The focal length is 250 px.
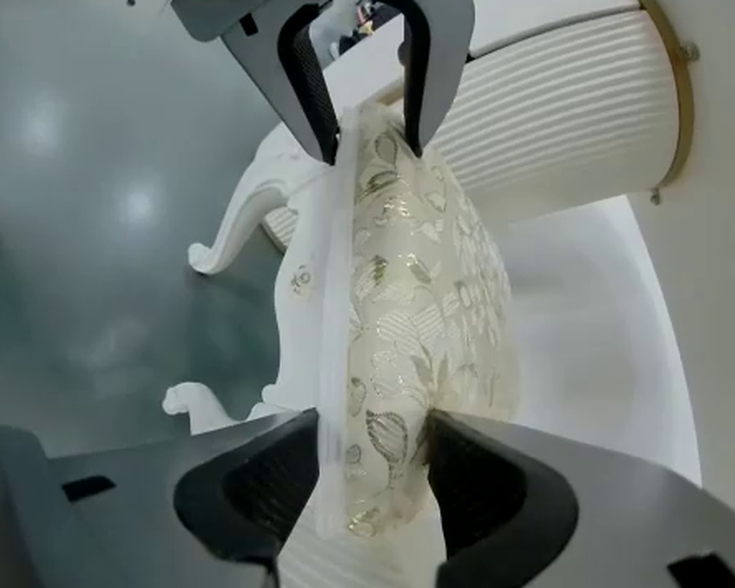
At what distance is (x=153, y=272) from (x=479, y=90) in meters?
0.421

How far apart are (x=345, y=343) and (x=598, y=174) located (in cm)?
38.3

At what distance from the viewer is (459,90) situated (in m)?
0.232

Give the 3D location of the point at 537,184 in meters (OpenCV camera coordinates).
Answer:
(0.225, -0.147, 0.279)

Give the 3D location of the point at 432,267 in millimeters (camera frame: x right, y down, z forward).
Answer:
(29, -12, 107)

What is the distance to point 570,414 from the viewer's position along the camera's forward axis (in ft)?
1.199

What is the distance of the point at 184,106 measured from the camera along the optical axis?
299mm

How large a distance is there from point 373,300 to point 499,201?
0.315 meters

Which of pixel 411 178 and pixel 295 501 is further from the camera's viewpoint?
pixel 411 178

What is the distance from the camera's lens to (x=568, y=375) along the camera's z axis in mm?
396

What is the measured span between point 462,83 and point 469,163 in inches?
3.77

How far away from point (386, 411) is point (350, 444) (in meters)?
0.018

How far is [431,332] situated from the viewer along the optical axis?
0.335 feet

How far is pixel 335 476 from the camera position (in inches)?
3.22

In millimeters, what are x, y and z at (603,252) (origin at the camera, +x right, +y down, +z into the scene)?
(510, -91, 415)

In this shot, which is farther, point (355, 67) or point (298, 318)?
point (355, 67)

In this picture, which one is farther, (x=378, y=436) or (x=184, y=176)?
(x=184, y=176)

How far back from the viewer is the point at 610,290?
0.393 metres

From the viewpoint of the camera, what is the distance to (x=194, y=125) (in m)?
0.306

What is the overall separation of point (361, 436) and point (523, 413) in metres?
0.503

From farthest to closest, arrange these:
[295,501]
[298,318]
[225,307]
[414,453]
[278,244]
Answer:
1. [278,244]
2. [225,307]
3. [298,318]
4. [414,453]
5. [295,501]

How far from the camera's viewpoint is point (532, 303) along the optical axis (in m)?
0.495

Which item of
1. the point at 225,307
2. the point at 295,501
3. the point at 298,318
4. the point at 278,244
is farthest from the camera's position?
the point at 278,244
